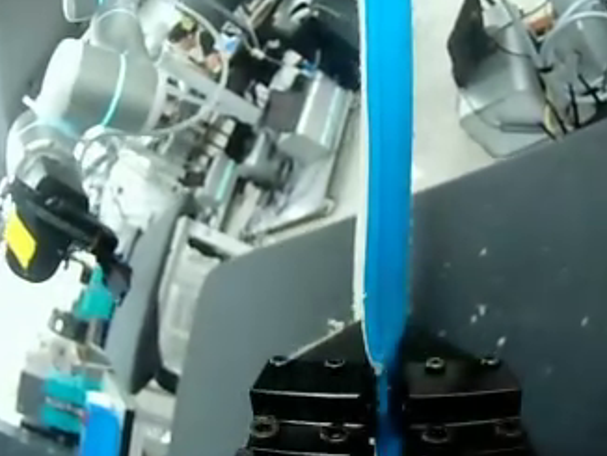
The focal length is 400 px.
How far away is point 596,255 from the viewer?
159 millimetres

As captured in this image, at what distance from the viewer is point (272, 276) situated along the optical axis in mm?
464

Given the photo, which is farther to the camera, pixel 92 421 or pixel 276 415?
pixel 92 421

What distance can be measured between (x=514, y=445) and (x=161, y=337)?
4.168ft

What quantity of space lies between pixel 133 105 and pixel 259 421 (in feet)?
1.687

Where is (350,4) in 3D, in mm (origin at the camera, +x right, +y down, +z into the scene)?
(228, -1263, 1970)

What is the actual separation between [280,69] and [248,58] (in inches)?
8.59

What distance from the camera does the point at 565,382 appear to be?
150 millimetres

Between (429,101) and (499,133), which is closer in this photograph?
(499,133)

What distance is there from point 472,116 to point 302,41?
55.74 inches

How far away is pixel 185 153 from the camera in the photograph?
3985 millimetres

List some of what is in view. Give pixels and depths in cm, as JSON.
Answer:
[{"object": "insole", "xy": [382, 211], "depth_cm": 8.0}]

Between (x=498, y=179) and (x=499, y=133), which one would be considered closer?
(x=498, y=179)

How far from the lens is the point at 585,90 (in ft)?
2.385

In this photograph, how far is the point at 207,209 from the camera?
325.5 cm

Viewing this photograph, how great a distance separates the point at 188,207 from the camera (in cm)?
134.3

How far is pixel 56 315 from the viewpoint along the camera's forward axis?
3846 mm

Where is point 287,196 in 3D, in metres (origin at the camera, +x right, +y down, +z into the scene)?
(-0.091, -0.177, 2.236)
